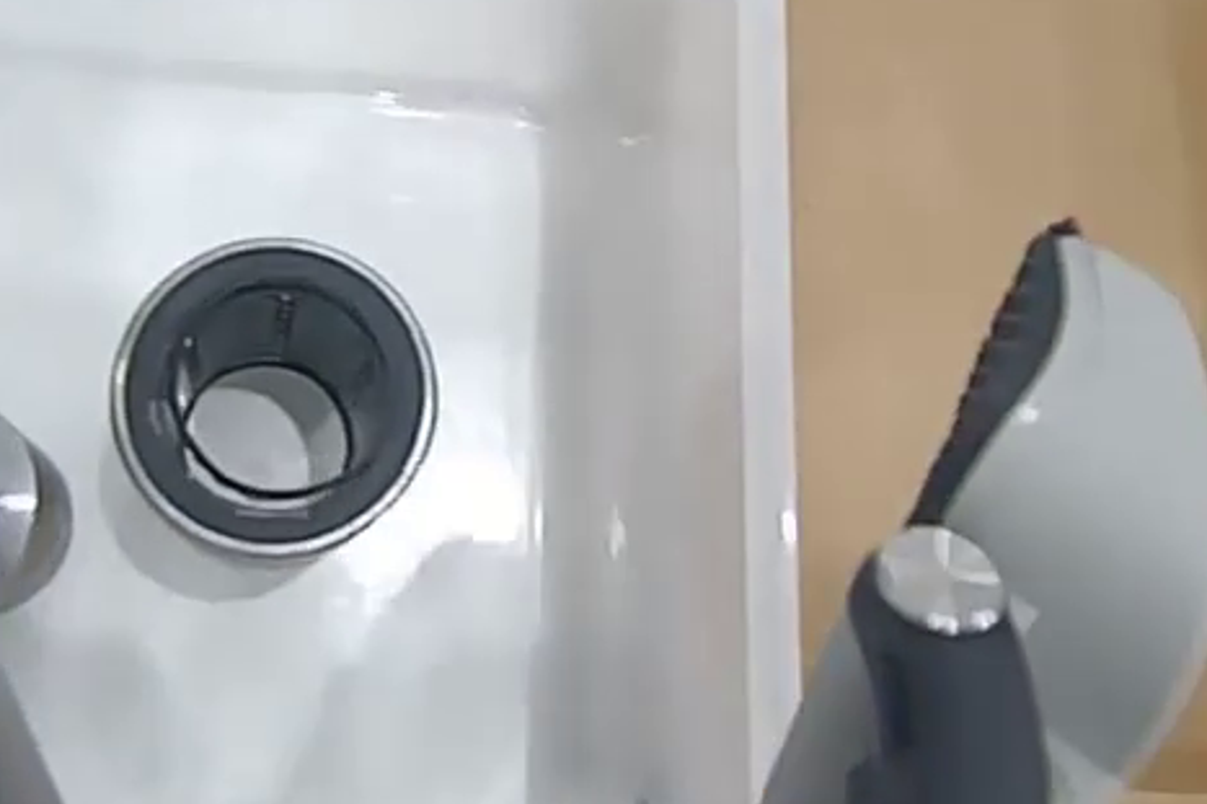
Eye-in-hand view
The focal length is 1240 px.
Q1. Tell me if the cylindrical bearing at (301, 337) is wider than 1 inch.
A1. yes

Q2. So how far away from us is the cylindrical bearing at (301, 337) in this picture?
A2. 220 millimetres, roughly.

